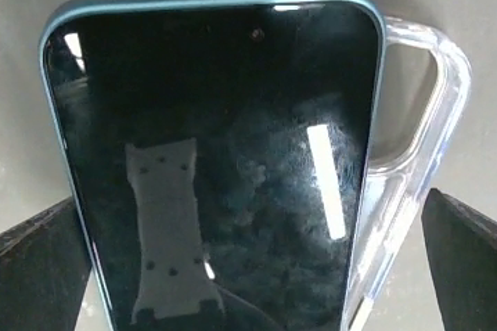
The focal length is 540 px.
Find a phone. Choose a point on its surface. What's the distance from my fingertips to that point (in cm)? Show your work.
Where the fingertips would meet: at (261, 204), depth ~ 14.9 cm
Phone: at (212, 112), depth ~ 11.6 cm
Forward = object depth - fingertip depth = 11.6 - 14.9 = -3.3 cm
Right of the fingertips ~ -1.0 cm
Down from the fingertips ~ -2.4 cm
Distance = sqrt(forward**2 + right**2 + down**2) = sqrt((-3.3)**2 + (-1.0)**2 + (-2.4)**2) = 4.2 cm
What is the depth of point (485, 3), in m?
0.138
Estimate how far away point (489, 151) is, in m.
0.164
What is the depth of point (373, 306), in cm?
19.5
